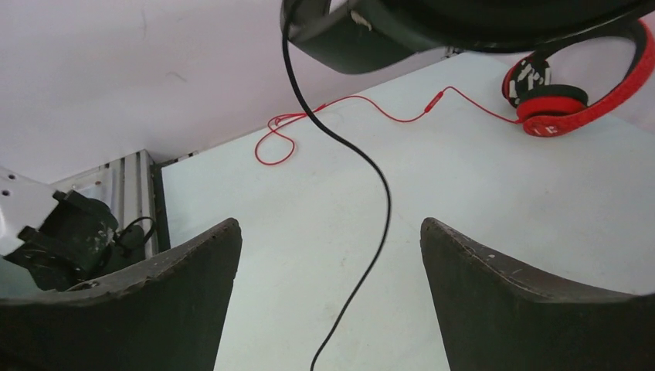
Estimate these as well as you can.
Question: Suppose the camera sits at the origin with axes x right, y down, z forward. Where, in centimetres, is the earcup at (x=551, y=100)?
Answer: (31.0, -12.0, 46.1)

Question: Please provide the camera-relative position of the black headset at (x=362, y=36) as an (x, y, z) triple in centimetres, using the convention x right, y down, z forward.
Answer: (1.0, -4.6, 10.2)

